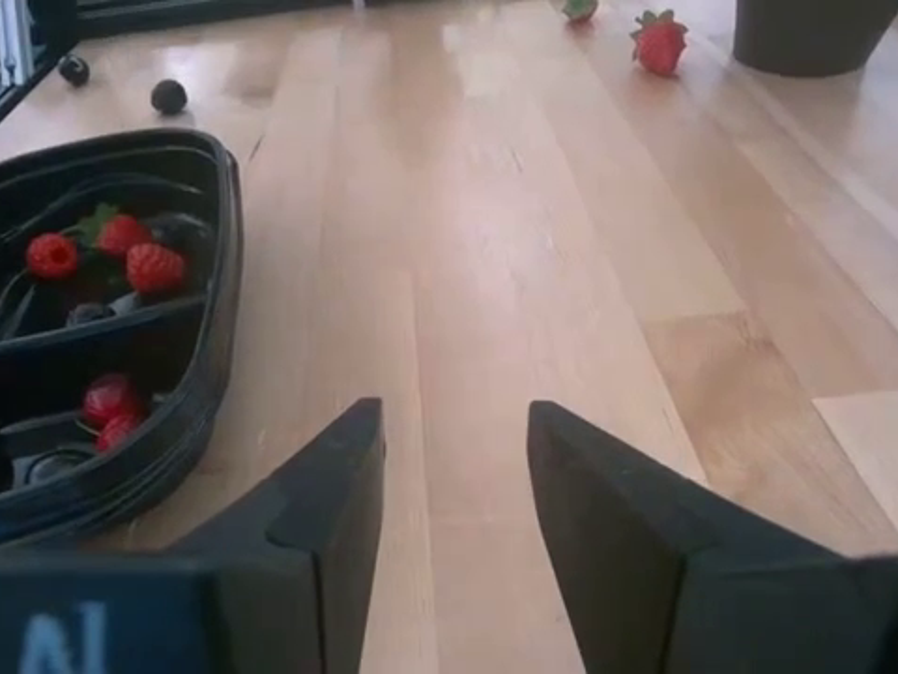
### With the red raspberry at (x=51, y=249) as the fixed target, is the plant pot at (x=803, y=38) moved down or up in the image?
down

### In this gripper camera view, is the red raspberry at (x=51, y=249) too wide to fit between fingers that open to 4.2 centimetres? Return a boolean.
false

### The plant pot at (x=803, y=38) doesn't move. Which way, right or left, does the red raspberry at (x=51, y=249) need to travel in the image to reach it?
right

